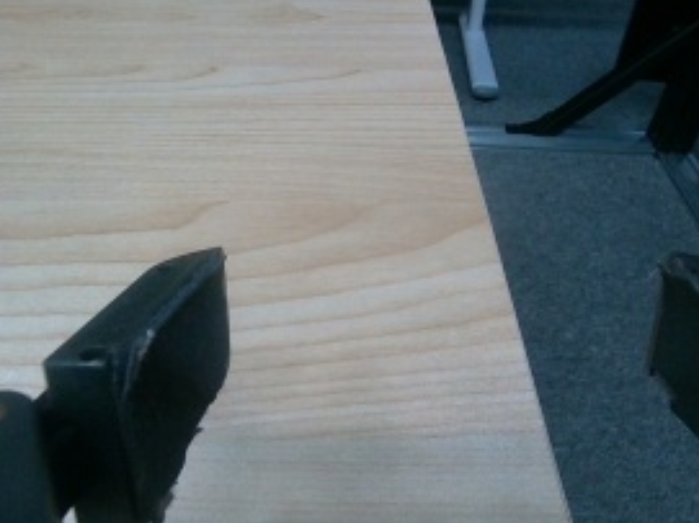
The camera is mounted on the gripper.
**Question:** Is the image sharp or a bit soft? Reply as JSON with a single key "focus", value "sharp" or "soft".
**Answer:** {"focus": "soft"}

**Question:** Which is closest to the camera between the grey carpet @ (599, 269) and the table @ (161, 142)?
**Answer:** The table

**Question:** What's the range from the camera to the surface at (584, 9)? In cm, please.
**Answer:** 190.4 cm

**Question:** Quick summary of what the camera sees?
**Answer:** Two dark gripper fingers are over the edge of a light wood tabletop, with greyish-blue carpet and some stand or furniture legs beyond it.

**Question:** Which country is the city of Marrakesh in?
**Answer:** Marrakesh is in Morocco.

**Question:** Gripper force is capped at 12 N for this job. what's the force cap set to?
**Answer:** 12 N

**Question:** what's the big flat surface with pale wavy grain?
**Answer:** a wooden tabletop

